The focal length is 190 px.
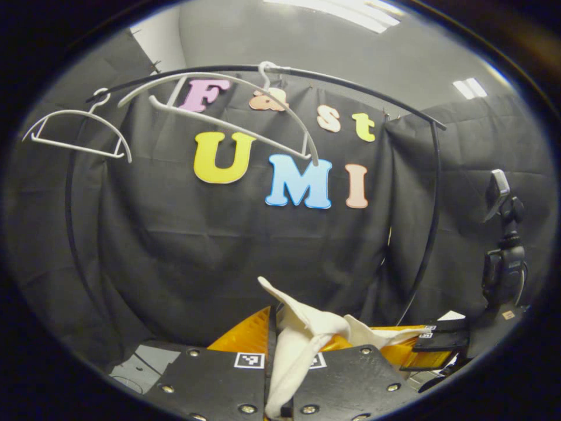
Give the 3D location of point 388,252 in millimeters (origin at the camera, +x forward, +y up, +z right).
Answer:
(1050, -307, 710)

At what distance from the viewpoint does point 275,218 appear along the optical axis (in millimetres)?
915

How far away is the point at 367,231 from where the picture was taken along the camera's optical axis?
103.5 centimetres

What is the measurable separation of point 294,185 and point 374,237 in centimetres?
60.7

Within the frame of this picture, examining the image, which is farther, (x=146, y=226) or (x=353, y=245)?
(x=353, y=245)

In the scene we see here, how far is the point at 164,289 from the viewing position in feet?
2.378

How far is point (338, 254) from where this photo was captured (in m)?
1.006

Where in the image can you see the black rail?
[373, 96]

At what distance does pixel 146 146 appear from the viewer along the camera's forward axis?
0.749m

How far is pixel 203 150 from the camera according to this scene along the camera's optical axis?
0.848 m

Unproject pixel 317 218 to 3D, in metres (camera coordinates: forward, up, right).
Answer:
(0.965, -0.047, 0.191)

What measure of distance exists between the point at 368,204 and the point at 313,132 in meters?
0.580

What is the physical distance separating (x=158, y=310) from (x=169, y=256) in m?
0.392

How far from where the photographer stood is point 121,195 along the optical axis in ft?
2.258

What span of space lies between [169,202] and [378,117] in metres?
1.421

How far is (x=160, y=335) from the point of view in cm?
70.2

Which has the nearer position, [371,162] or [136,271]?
[136,271]

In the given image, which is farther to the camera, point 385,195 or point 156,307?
point 385,195
